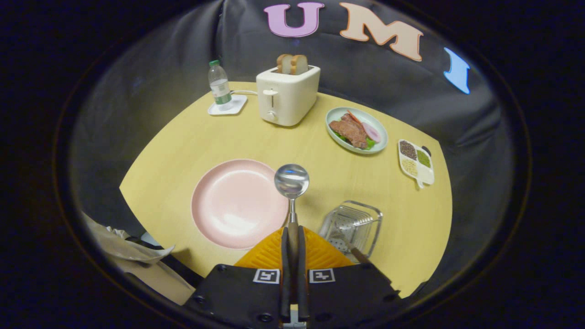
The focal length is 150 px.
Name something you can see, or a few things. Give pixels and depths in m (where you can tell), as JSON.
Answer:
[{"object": "spoon", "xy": [291, 182], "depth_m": 0.186}, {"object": "fork", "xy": [348, 244]}, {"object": "white toaster", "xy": [287, 95], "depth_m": 0.313}, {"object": "yellow table", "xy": [183, 137], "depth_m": 0.400}, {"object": "water bottle", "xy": [220, 85]}, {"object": "wire cutlery holder", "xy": [361, 219]}]

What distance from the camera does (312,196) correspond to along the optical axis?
0.313 meters

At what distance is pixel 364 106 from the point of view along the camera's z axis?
52.1 centimetres

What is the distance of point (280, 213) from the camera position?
0.904 ft

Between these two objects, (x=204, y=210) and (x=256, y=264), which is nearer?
(x=256, y=264)

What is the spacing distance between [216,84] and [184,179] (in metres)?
0.349

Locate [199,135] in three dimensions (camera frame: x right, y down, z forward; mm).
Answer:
(-315, -131, 402)

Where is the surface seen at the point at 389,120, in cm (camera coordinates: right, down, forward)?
(37.7, -23.1, 48.5)

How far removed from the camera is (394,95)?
46.3 centimetres

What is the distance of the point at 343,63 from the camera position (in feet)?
1.443

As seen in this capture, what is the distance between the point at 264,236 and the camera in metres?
0.247

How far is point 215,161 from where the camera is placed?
13.80 inches

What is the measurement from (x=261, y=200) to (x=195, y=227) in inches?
7.02

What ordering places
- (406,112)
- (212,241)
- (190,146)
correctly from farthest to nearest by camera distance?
(406,112)
(190,146)
(212,241)

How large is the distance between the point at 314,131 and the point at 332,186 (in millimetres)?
193

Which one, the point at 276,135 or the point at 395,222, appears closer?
the point at 395,222

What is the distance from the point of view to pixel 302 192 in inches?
7.22

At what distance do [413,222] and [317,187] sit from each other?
0.281m
